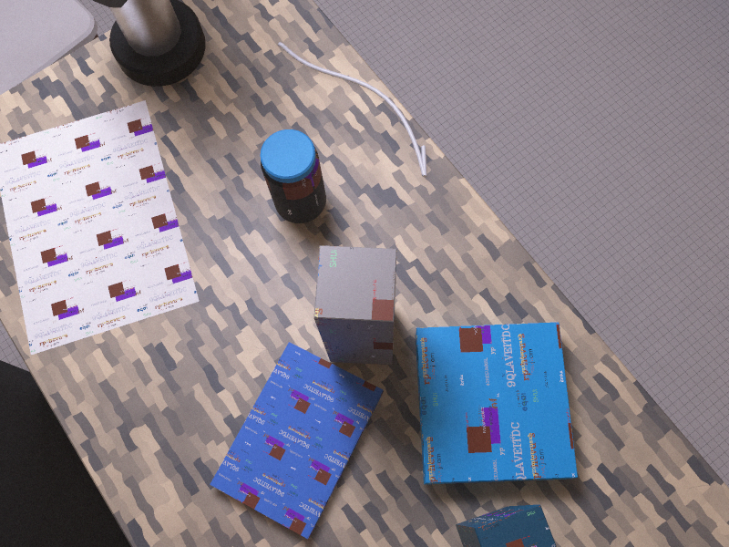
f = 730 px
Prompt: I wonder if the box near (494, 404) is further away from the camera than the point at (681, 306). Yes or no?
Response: no

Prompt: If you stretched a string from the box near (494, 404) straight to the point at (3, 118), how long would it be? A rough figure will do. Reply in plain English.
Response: That's roughly 74 cm.

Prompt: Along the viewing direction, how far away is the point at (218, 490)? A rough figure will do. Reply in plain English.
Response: The camera is 83 cm from the point at (218, 490).

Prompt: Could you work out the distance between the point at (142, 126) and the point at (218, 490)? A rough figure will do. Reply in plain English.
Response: 48 cm

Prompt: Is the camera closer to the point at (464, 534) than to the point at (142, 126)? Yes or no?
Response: yes

